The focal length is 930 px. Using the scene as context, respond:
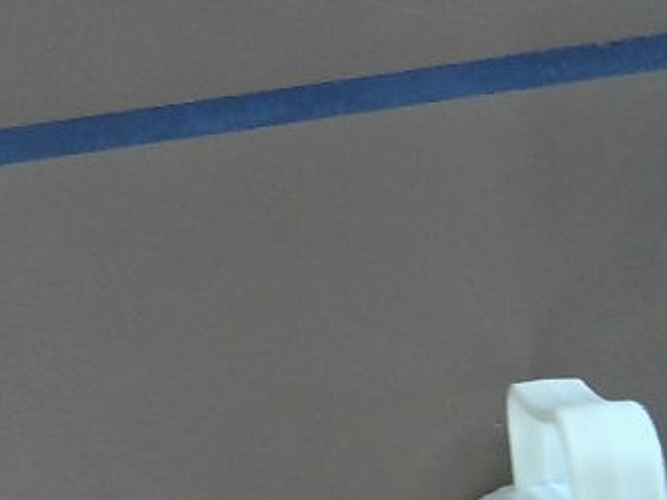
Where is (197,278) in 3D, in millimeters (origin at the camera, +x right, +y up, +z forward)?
(-38, -8, 266)

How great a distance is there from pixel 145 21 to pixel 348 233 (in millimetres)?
82

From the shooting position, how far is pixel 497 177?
26.6cm

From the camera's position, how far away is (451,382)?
0.863 ft

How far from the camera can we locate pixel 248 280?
266 millimetres

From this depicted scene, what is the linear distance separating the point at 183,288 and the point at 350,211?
0.052 m

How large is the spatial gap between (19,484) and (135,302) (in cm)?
6.2

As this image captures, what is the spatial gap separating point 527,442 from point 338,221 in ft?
0.265

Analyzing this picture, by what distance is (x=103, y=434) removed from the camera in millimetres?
265

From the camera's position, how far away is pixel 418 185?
0.266m

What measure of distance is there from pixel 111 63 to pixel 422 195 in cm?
9.5

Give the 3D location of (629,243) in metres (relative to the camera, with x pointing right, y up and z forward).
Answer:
(0.084, 0.002, 0.264)

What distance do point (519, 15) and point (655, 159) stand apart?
56 mm

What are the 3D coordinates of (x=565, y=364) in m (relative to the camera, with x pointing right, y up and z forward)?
(0.066, -0.033, 0.263)

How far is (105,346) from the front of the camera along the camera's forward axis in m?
0.266

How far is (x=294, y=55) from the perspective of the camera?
269 mm

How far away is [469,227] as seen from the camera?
265 mm

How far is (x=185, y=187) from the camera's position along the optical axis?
0.268 m
